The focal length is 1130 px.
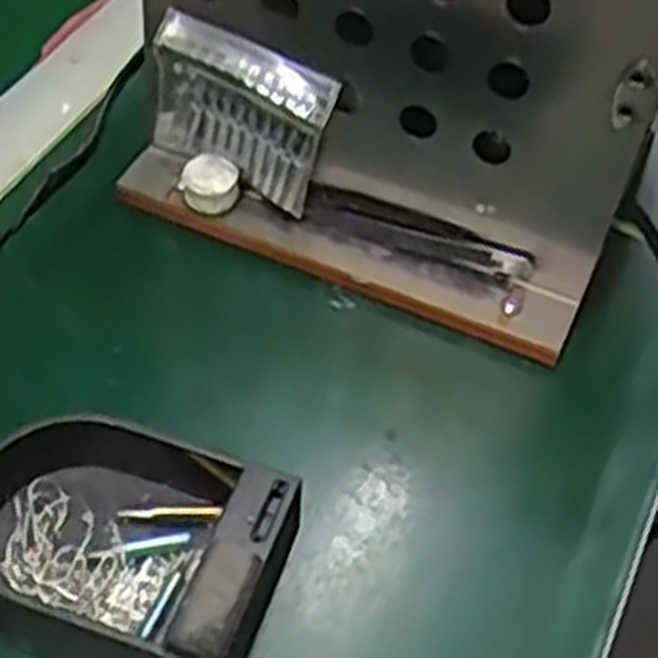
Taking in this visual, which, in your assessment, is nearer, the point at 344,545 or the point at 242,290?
the point at 344,545

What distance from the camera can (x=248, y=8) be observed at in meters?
0.43

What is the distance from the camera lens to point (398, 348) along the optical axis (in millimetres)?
456

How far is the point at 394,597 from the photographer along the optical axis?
0.38 metres

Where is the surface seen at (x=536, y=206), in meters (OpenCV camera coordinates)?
(0.080, -0.047, 0.439)

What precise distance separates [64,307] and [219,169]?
8.6 cm

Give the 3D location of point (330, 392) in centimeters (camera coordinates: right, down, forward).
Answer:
(0.1, 2.5, 44.2)

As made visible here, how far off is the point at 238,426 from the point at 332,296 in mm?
76

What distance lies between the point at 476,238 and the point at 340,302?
0.06m

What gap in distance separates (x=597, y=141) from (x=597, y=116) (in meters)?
0.01

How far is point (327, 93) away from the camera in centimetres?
43.6

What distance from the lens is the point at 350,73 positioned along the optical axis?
0.43 m

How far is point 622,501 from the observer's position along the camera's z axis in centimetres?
41.9

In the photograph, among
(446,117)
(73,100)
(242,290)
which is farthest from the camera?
(73,100)

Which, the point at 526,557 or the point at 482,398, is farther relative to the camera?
the point at 482,398

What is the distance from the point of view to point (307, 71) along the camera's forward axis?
1.428 feet

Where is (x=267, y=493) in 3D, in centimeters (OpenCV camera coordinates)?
(-2.0, 5.4, 36.6)

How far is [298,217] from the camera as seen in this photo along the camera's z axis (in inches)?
18.84

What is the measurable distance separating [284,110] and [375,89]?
0.04 meters

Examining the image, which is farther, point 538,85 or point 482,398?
point 482,398

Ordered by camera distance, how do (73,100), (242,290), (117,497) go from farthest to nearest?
(73,100) > (242,290) > (117,497)

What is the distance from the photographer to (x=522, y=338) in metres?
0.45

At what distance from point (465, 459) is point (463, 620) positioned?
0.07 meters
